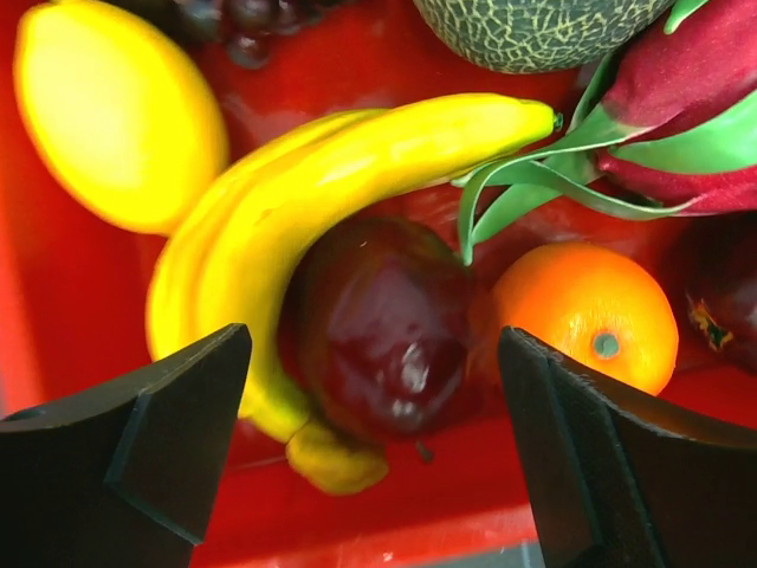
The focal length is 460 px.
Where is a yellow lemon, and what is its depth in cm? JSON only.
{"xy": [114, 113], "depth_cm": 15.6}
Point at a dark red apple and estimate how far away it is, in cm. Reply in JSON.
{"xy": [379, 324], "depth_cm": 15.2}
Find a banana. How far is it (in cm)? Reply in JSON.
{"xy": [318, 179], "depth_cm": 15.1}
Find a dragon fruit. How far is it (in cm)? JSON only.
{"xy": [698, 83], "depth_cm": 14.7}
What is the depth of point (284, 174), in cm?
15.1
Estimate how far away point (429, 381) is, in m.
0.150
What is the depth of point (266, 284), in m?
0.160
